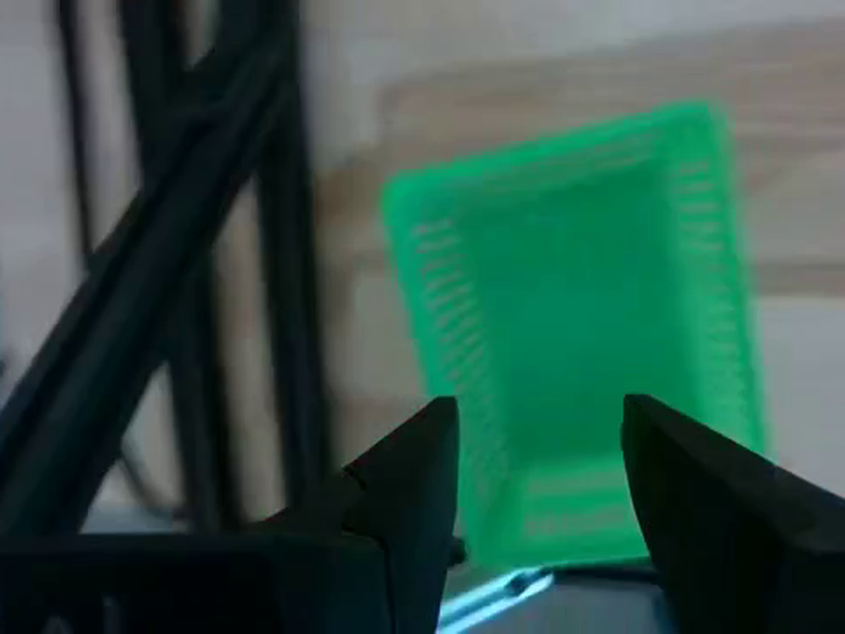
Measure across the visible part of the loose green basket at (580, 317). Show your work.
Real size ≈ 11.8 cm
Edge pixels: (427, 388), (748, 308)
Size in pixels = √((748 − 427)² + (388 − 308)²) = 331 px
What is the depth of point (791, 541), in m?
0.057
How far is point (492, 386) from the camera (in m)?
0.261
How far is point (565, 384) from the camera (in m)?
0.260
